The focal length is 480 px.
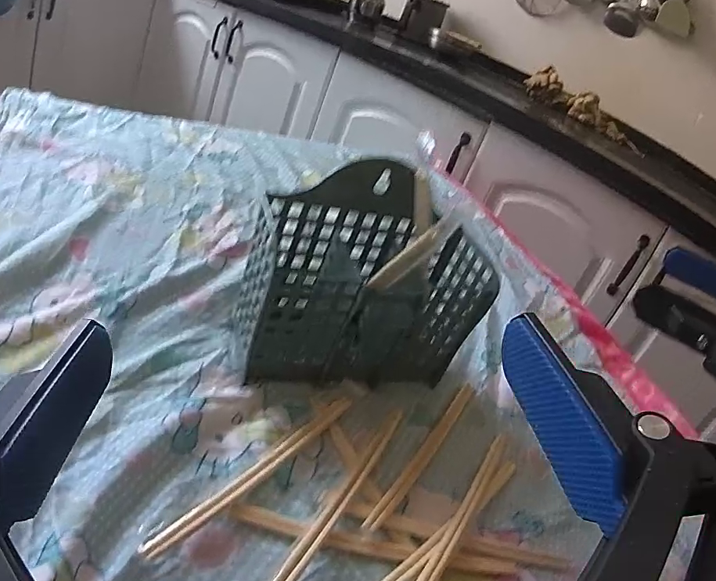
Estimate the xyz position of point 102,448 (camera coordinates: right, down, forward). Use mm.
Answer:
(-149, 103, 254)

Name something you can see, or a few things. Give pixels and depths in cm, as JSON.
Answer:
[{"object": "dark green slotted utensil basket", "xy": [364, 299], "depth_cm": 32.3}]

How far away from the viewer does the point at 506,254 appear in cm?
67.6

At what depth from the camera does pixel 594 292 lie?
831mm

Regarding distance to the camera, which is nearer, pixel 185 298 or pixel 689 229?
pixel 185 298

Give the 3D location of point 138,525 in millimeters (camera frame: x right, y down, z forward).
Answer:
(-114, 138, 228)

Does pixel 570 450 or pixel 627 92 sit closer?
pixel 570 450

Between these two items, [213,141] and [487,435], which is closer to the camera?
[487,435]

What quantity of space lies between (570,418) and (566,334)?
52.0 centimetres

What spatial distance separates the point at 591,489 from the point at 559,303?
0.57 meters

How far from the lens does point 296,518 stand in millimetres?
275

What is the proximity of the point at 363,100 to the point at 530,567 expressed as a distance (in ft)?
3.10

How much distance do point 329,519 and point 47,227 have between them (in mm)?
345

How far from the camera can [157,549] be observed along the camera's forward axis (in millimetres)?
217

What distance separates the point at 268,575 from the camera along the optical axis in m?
0.24

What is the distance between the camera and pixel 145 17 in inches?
52.10

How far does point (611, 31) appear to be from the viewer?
3.544 feet

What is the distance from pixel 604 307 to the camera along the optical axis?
827 mm
